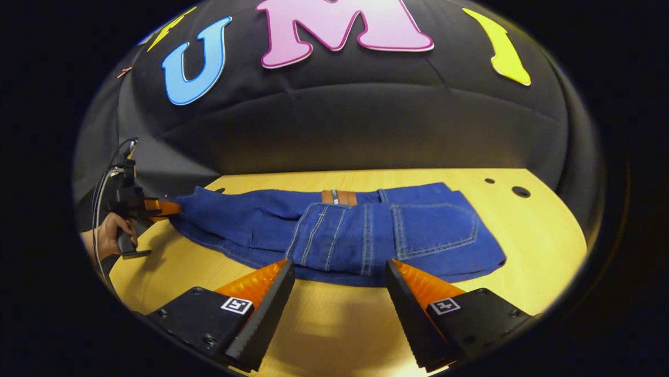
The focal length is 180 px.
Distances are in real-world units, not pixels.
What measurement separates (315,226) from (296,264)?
7.0 centimetres

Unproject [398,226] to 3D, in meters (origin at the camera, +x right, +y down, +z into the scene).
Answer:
(0.088, 0.059, 0.229)

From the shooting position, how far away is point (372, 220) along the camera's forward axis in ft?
0.817

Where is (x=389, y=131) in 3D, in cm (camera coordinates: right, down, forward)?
(12.4, -14.7, 37.6)

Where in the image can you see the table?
(541, 245)

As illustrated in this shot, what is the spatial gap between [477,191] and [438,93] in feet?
0.824

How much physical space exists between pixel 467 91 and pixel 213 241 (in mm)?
637

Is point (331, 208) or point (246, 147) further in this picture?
point (246, 147)

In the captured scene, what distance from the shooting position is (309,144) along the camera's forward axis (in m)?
0.446

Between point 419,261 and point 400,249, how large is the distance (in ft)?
0.097

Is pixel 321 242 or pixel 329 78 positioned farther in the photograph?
pixel 329 78

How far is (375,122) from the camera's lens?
0.366 m

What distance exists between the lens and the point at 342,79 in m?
0.305

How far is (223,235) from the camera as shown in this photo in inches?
11.14

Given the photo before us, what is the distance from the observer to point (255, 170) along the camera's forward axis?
55.8 centimetres

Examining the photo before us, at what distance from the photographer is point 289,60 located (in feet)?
0.919

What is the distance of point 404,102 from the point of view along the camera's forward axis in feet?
1.035

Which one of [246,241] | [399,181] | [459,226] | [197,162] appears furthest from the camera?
[197,162]
